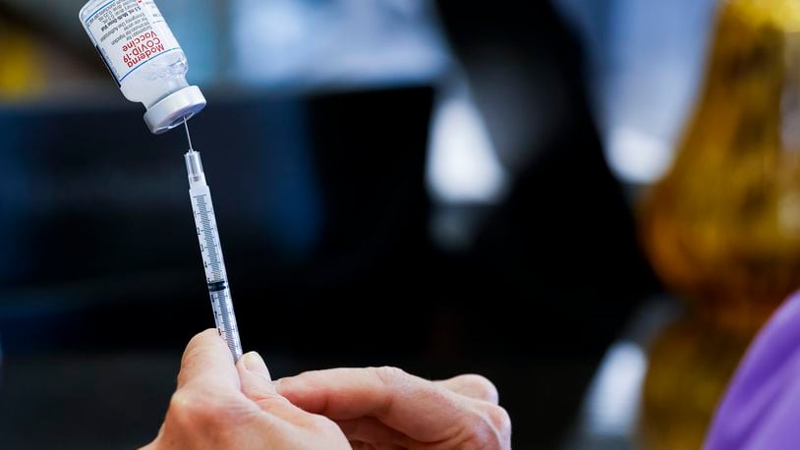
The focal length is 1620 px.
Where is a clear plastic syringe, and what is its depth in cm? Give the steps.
Position in the image: (211, 253)
Opposite edges: (184, 123), (235, 361)
Span in the image = √((235 - 184)² + (361 - 123)²) = 243 px
Actual span ≈ 8.0 cm
Distance from the camera = focal length × actual span / span in the image = 1620 × 8.0 / 243 = 53.3 cm
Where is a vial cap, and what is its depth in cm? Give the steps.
Position in the image: (174, 109)
Opposite edges: (147, 126), (201, 93)
Span in the image = √((201 - 147)² + (126 - 93)²) = 63 px
Actual span ≈ 2.0 cm
Distance from the camera = focal length × actual span / span in the image = 1620 × 2.0 / 63 = 51.4 cm
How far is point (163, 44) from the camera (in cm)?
49.9
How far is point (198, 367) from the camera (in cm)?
48.1
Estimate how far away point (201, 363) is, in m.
0.483
